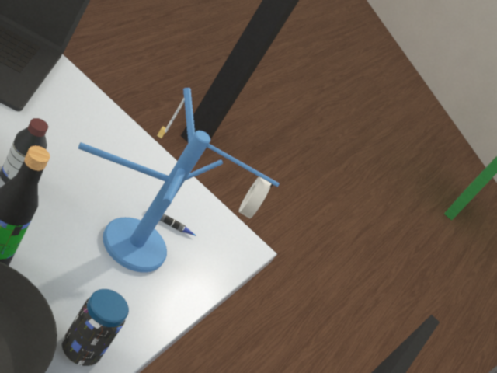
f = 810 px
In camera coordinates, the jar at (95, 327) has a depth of 1.1 meters.
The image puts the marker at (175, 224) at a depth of 1.5 meters.
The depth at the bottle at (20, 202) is 1.1 meters.
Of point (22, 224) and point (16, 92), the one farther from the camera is point (16, 92).
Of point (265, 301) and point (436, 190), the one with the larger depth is point (436, 190).
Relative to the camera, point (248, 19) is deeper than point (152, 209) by 2.7 meters.
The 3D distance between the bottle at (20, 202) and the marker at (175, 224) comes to 0.4 meters.
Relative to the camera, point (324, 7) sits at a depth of 4.6 meters.
